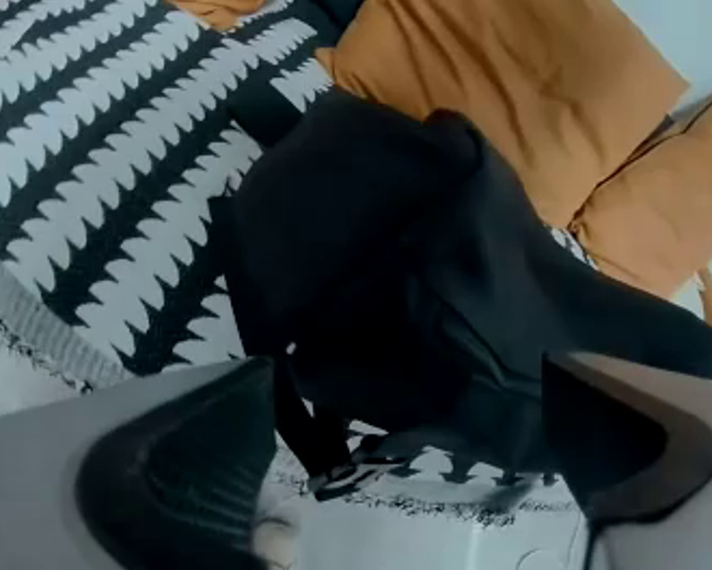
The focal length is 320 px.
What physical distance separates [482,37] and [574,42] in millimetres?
128

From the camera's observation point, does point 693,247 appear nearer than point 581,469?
No

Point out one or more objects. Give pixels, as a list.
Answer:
- backpack [423, 279]

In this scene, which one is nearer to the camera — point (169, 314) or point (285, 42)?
point (169, 314)

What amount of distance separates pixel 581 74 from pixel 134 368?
1.801ft

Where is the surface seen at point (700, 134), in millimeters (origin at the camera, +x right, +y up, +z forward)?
(661, 253, 370)

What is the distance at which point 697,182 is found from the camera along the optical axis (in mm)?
404

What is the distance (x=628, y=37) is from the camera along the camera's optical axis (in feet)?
0.864

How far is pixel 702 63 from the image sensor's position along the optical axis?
31.8 cm

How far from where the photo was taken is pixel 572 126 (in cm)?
36.4

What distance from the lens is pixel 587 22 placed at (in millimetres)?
253

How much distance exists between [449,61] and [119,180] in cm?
36.2

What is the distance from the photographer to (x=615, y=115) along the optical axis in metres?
0.345

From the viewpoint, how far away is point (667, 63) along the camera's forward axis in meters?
0.292

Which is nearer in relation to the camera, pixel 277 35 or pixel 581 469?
pixel 581 469

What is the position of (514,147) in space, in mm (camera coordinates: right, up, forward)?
(215, 182, 380)

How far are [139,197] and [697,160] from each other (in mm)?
839

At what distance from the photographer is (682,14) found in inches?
10.51
